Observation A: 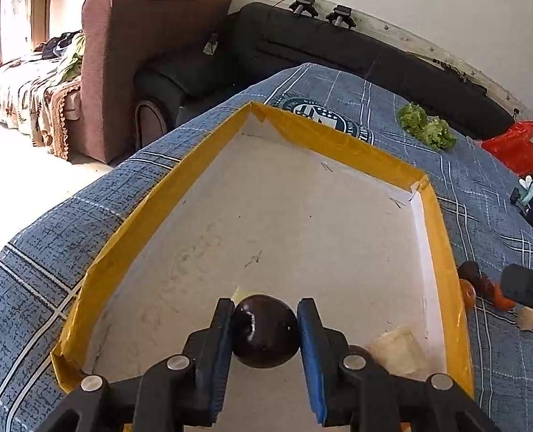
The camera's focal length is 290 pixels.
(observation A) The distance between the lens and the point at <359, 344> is 17.6 cm.
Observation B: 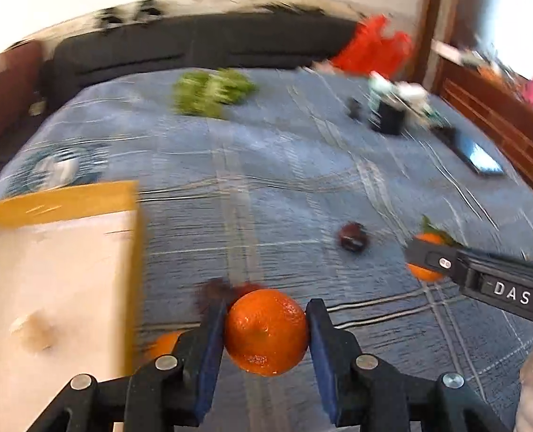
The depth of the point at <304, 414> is 14.5 cm.
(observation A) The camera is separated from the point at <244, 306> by 11.1 cm.
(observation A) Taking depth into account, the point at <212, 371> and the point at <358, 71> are 156.4 cm apart.
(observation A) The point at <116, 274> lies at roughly 14.7 cm from the camera.
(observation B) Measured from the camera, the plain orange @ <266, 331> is 10.2 cm away.
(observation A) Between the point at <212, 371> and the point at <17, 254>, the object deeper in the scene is the point at <17, 254>.
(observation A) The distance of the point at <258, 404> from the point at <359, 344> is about 8.1 cm.
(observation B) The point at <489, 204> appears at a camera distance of 30.7 cm.
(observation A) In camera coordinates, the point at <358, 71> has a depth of 132.4 cm.
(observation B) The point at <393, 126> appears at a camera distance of 40.9 cm.
